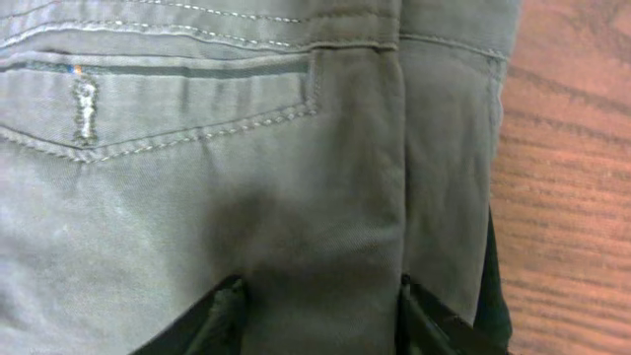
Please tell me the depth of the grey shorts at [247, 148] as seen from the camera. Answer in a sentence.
The range from the camera to the grey shorts at [247, 148] is 0.090 m.
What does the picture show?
A close-up of a folded grey garment with stitched seams and a pocket, lying on a wood-grain surface, with dark gripper tips at the bottom edge.
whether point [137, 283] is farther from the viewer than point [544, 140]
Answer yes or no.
no
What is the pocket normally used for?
It is used for holding small personal items.
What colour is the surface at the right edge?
It is reddish brown.
